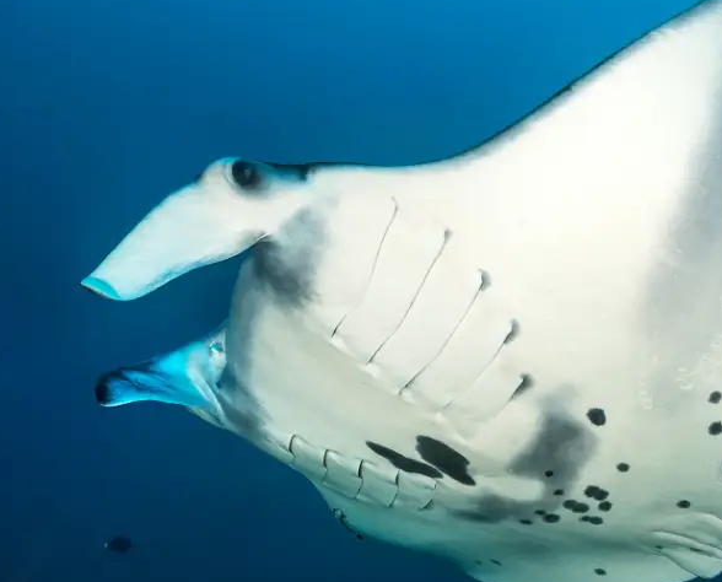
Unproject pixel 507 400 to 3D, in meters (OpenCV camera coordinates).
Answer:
(0.49, 0.37, 2.59)

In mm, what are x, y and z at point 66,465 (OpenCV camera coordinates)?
(-24783, 14752, 63986)

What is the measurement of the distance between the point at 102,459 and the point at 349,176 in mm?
66635

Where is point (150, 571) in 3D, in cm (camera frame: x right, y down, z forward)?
(-1417, 1883, 5039)

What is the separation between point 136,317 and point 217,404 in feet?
114

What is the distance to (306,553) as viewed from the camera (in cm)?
5198

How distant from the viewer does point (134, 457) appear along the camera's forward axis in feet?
204

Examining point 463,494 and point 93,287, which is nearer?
point 93,287

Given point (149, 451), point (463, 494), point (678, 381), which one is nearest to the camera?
point (678, 381)

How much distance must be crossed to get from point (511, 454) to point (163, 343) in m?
36.4

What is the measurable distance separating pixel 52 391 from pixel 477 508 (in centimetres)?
5095

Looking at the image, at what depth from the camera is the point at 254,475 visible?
184ft

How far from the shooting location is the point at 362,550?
43.3 m

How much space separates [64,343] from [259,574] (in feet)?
61.1

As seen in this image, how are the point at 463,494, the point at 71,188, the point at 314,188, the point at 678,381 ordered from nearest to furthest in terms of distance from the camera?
the point at 314,188
the point at 678,381
the point at 463,494
the point at 71,188

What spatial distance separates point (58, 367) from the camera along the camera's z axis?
46022 millimetres

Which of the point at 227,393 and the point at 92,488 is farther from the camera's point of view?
the point at 92,488

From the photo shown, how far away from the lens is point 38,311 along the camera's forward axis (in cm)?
3830

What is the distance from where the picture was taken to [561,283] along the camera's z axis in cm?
237

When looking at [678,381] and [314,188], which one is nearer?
[314,188]

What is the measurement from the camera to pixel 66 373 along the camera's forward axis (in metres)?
47.0

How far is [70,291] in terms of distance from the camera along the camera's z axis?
35.5 metres

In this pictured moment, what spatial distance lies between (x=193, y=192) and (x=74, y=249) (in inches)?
1255
